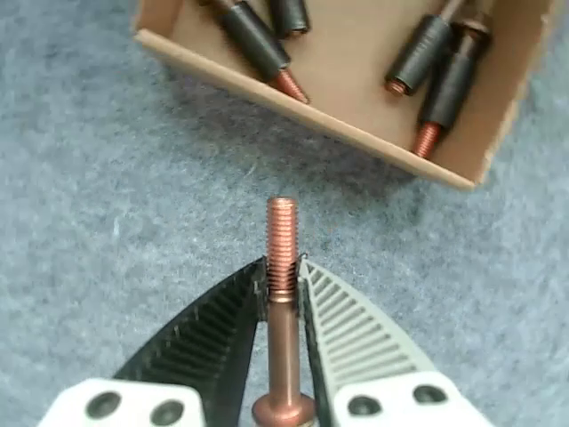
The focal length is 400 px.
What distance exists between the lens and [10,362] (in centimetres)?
21.9

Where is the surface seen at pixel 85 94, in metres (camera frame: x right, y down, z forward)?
(-0.100, -0.060, 0.203)

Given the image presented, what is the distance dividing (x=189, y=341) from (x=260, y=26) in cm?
15.6

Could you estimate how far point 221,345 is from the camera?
0.095 metres

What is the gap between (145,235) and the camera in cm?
21.7

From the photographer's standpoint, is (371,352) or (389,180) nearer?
(371,352)

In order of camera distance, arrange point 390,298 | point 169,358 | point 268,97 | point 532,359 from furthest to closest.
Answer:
1. point 532,359
2. point 390,298
3. point 268,97
4. point 169,358

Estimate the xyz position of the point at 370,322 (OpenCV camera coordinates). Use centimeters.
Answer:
(2.1, 2.7, 10.0)

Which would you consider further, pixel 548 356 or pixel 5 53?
pixel 548 356

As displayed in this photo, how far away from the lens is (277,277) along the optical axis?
13.1 cm

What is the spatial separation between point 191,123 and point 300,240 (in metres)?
0.088

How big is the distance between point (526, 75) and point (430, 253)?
108 millimetres

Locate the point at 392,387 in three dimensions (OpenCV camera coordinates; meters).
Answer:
(0.021, 0.033, 0.077)

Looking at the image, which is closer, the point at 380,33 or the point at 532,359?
the point at 380,33

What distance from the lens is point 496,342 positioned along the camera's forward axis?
0.259 metres

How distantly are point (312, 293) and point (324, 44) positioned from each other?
148 mm

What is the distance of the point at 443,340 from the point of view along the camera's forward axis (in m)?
0.253

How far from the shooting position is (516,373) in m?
0.265

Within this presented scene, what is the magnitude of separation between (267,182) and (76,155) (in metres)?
0.099

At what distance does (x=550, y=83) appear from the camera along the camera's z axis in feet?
0.759

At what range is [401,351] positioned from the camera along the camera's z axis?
8.9 cm

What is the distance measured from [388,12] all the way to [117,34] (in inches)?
5.48

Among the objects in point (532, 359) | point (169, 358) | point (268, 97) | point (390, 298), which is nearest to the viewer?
point (169, 358)
